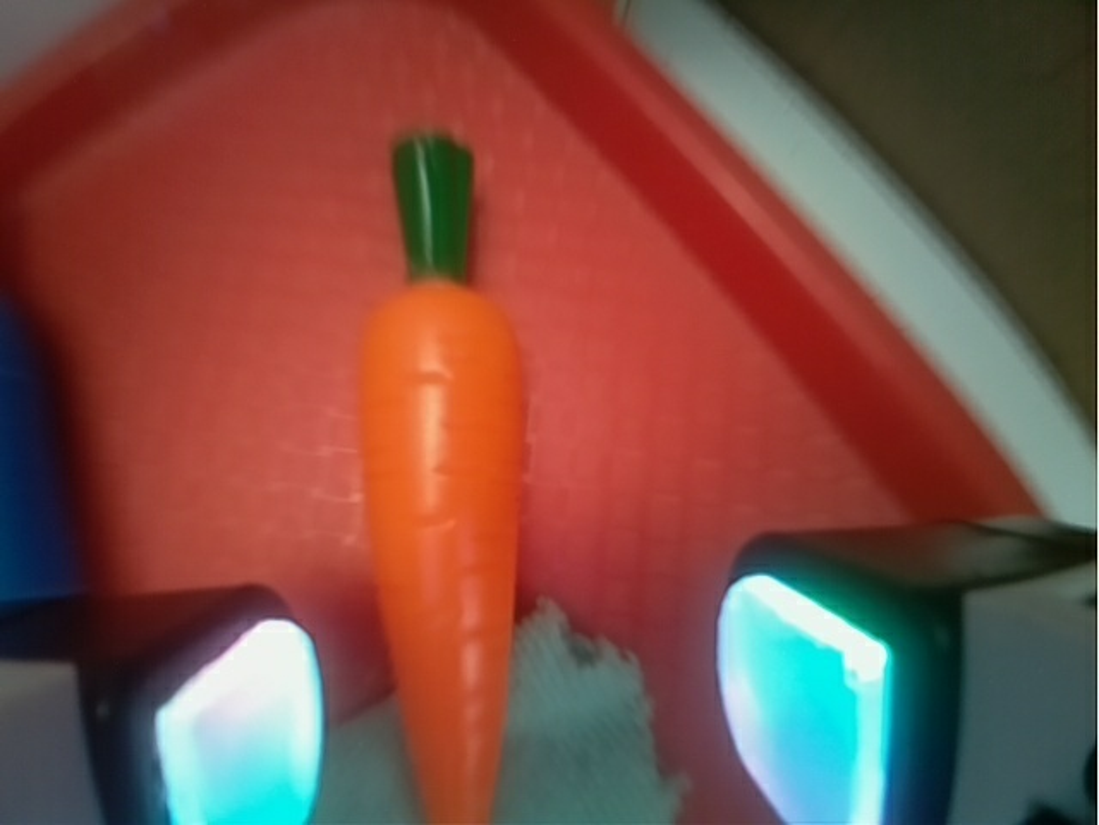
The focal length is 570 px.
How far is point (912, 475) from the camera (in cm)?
11.7
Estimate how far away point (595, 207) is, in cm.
13.2
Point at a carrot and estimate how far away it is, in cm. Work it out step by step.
Position in the image: (442, 516)
Opposite edges: (364, 477), (521, 477)
Size in pixels = 521 - 364 = 157 px
True size ~ 2.9 cm
Depth = focal length * true size / size in pixels = 570 * 2.9 / 157 = 10.5 cm
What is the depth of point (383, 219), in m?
0.131
